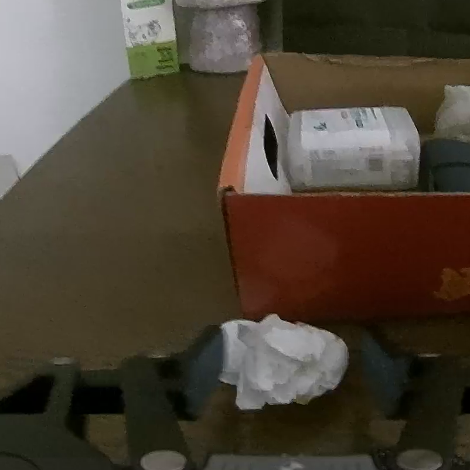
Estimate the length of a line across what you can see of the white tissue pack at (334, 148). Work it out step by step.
True span ≈ 8.3 cm
Edges: (287, 148), (419, 148)
Span in the image = 419 − 287 = 132 px
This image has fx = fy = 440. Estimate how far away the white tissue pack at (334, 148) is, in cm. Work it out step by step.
Depth = focal length × true span ÷ span in the image = 440 × 8.3 ÷ 132 = 27.7 cm
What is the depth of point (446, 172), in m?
0.243
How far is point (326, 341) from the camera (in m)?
0.158
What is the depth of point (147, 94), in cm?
50.4
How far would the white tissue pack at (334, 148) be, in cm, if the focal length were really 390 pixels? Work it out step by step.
Depth = focal length × true span ÷ span in the image = 390 × 8.3 ÷ 132 = 24.5 cm
